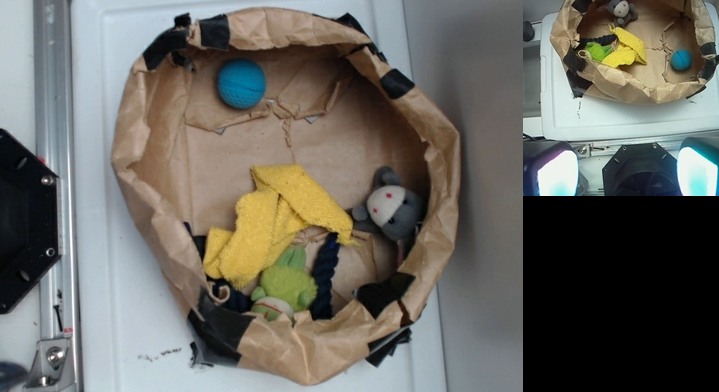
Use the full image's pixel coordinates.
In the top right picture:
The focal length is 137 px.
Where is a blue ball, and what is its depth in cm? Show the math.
Location: (681, 58)
Edges: (670, 59), (691, 59)
Span in pixels = 691 - 670 = 21 px
Physical span ≈ 4.1 cm
Depth = focal length · physical span / span in pixels = 137 · 4.1 / 21 = 26.7 cm
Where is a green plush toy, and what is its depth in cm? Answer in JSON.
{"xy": [596, 51], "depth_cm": 27.1}
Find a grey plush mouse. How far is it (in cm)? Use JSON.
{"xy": [621, 10], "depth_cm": 25.9}
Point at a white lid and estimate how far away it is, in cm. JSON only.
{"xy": [634, 115], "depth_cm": 28.9}
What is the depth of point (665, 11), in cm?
30.1
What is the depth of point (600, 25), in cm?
30.9
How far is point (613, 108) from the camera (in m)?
0.29
